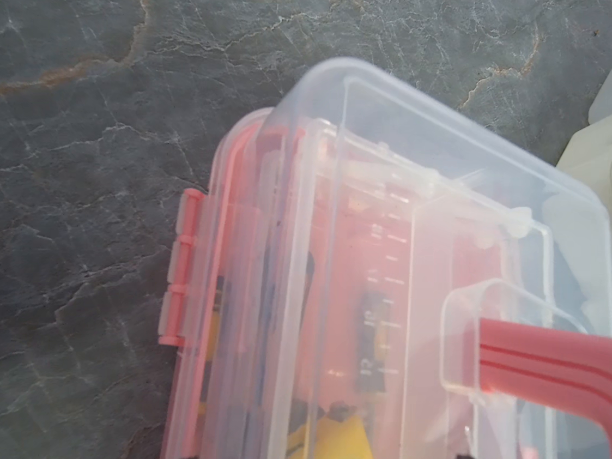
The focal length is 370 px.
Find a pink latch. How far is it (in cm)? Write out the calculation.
Pixel: (171, 314)
Opposite edges: (169, 344), (193, 188)
Size in pixels = √((193 - 169)² + (344 - 188)²) = 158 px
Physical size ≈ 6.7 cm
Depth = focal length · physical size / size in pixels = 370 · 6.7 / 158 = 15.7 cm
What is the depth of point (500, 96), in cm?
34.6
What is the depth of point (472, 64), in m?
0.331
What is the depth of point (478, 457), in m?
0.143
